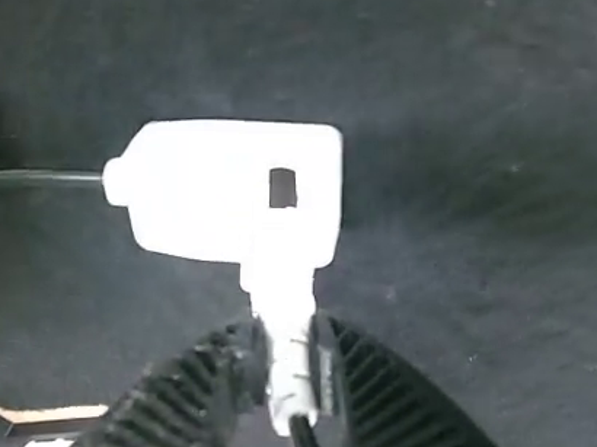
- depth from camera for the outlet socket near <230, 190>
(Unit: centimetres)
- 14.8 centimetres.
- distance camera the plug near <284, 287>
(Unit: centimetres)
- 13.5 centimetres.
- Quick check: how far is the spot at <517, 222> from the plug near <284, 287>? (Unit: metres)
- 0.061 metres.
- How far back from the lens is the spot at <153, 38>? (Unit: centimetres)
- 14.6 centimetres.
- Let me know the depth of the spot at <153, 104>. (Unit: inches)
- 6.2 inches.
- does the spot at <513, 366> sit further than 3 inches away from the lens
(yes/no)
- Yes.
